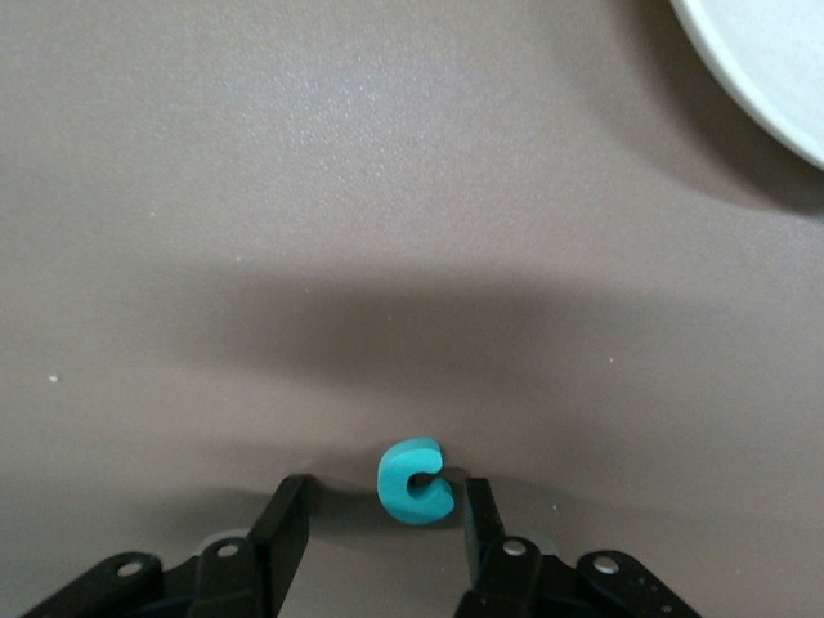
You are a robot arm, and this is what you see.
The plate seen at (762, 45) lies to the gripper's right.
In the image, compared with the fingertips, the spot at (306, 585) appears lower.
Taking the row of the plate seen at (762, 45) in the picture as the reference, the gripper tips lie below it.
